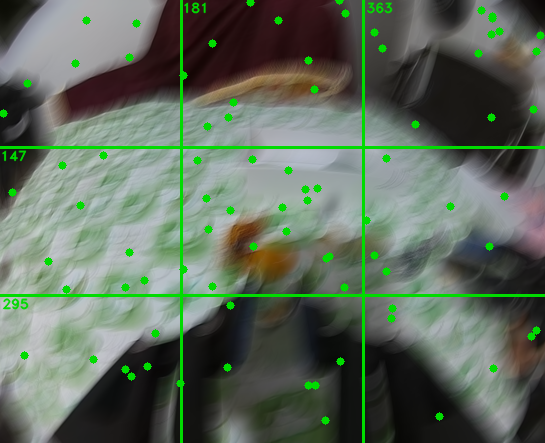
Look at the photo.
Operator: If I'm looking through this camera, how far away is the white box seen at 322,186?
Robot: 19.4 cm
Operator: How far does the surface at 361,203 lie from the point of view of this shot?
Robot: 21.7 cm
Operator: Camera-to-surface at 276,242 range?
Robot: 17.1 cm
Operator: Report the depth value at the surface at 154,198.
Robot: 18.8 cm
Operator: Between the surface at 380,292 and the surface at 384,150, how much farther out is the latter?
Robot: 10.0 cm
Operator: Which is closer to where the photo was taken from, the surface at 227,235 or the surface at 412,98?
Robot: the surface at 227,235
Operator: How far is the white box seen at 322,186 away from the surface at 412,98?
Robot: 87.7 cm
